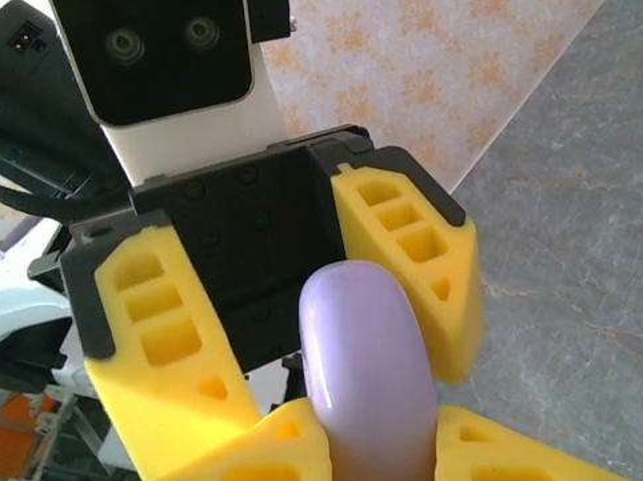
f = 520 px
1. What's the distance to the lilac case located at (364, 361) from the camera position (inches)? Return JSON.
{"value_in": 3.1}
